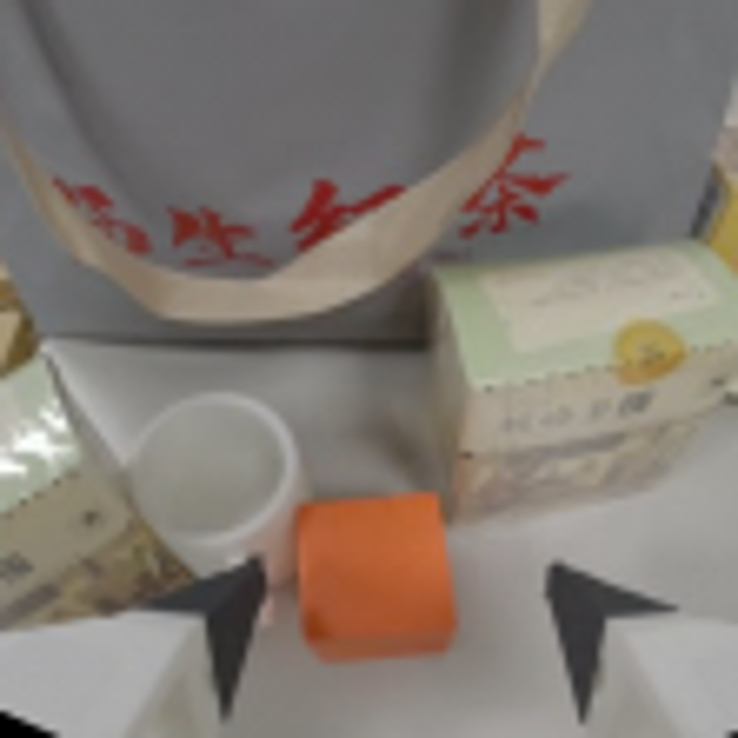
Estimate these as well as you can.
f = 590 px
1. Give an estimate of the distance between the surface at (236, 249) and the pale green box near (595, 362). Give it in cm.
It comes to 11.5 centimetres.
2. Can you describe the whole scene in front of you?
A grey bag with a cream strap and red Chinese characters stands at the back of a pale surface. In front of it are a white cup, an orange block and green and cream boxes on the left and right. Your two dark-tipped gripper jaws reach in from the bottom of the view.
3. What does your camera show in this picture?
The picture shows the open jaws of a gripper near an orange block and a white cup on a pale surface, with pale green and cream boxes and a grey bag around them.
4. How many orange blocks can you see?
There is one orange block.
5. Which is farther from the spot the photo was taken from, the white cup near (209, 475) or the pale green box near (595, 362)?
The more distant is the white cup.
